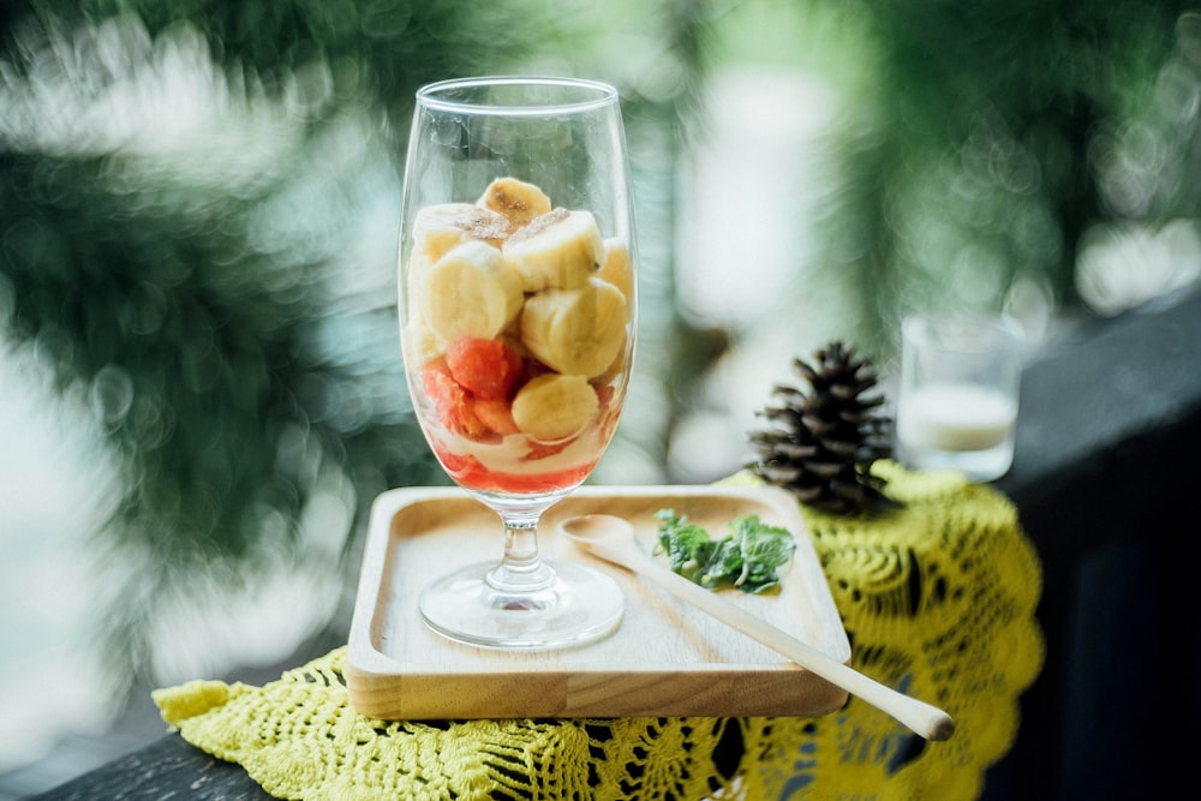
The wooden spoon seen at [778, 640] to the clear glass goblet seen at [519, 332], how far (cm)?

About 12.7 centimetres, straight-line.

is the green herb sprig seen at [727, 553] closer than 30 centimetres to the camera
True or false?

false

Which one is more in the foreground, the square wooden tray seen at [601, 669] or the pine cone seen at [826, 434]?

The nearer one is the square wooden tray.

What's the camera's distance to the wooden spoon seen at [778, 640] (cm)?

60.5 centimetres or so.

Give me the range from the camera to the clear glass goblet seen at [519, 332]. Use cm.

Around 58.9 centimetres.

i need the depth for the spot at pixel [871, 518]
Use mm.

The spot at pixel [871, 518] sits about 743 millimetres away.

